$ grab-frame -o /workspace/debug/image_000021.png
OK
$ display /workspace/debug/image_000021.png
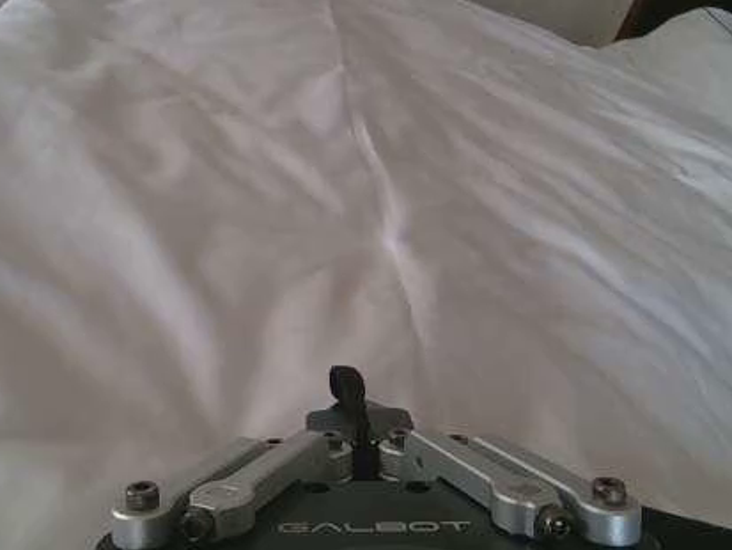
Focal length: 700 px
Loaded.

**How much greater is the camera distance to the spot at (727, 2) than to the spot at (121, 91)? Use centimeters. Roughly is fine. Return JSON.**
{"result_cm": 278}

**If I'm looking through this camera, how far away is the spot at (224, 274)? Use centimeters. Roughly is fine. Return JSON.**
{"result_cm": 31}

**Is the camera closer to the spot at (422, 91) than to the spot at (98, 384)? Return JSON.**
{"result": false}

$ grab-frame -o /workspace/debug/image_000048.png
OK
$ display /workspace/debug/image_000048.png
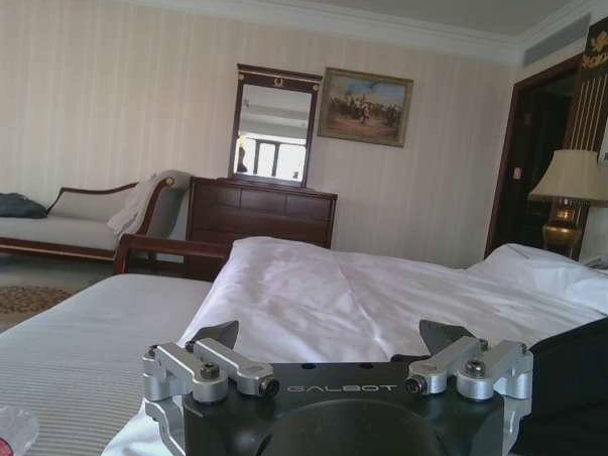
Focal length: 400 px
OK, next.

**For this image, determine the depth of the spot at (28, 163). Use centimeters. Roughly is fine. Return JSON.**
{"result_cm": 348}

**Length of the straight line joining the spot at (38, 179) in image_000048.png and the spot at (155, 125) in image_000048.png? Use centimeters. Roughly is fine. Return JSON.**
{"result_cm": 112}

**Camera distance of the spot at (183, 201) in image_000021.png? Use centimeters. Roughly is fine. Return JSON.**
{"result_cm": 35}

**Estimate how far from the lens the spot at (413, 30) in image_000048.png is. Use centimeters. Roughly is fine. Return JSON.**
{"result_cm": 359}

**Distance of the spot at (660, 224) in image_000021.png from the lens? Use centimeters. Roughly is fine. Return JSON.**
{"result_cm": 56}

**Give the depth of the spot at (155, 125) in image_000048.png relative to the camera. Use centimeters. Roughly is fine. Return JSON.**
{"result_cm": 353}

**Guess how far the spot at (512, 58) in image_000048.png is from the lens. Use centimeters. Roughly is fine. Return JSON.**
{"result_cm": 367}

